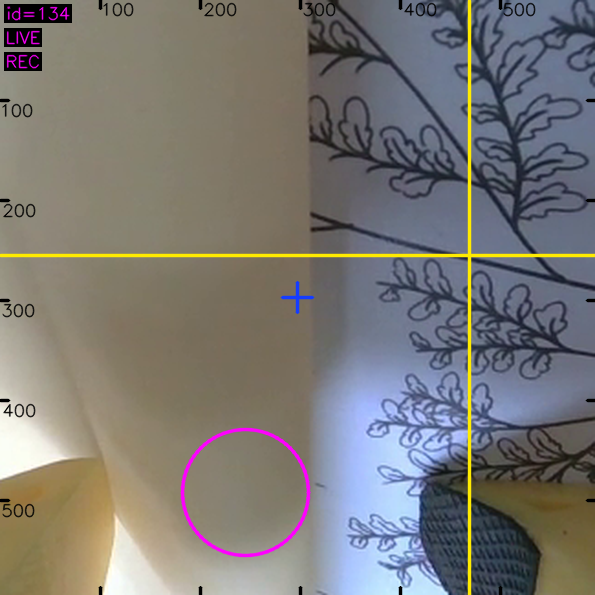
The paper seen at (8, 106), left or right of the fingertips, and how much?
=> Left: 1.2 inches.
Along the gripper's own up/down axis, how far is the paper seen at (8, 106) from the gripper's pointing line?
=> Up: 2.0 inches.
